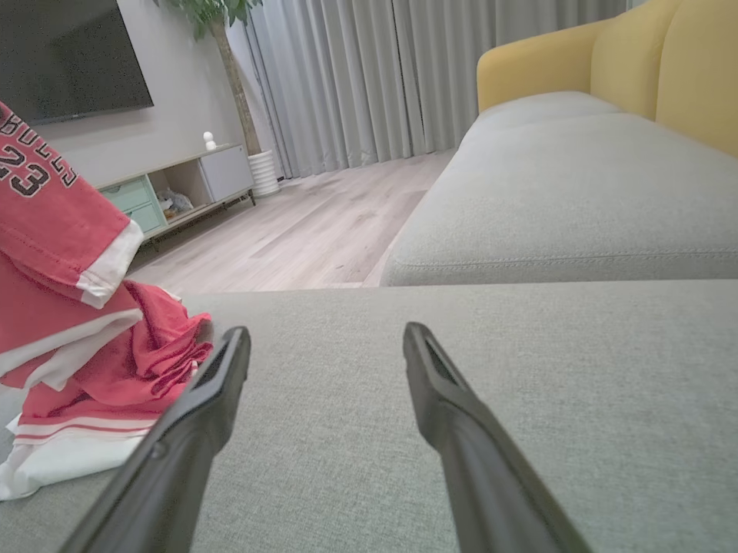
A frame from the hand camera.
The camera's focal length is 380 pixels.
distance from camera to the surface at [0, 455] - 27 centimeters
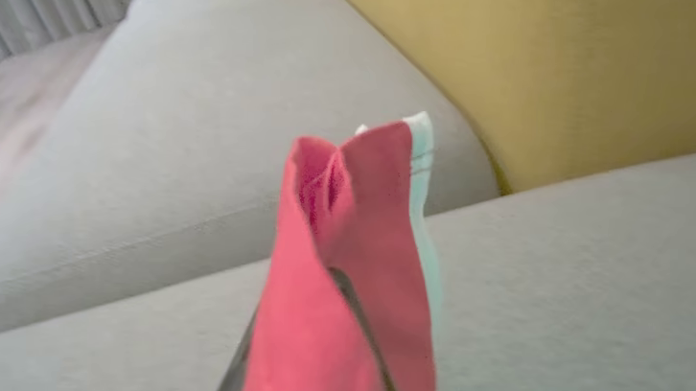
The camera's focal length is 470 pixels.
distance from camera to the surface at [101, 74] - 81 centimeters
